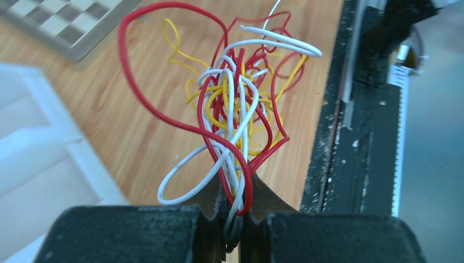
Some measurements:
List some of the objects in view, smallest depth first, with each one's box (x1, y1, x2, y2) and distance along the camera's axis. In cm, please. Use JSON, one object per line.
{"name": "white plastic bin", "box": [0, 64, 127, 263], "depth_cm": 33.6}
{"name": "checkered calibration board", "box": [0, 0, 140, 50], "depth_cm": 38.4}

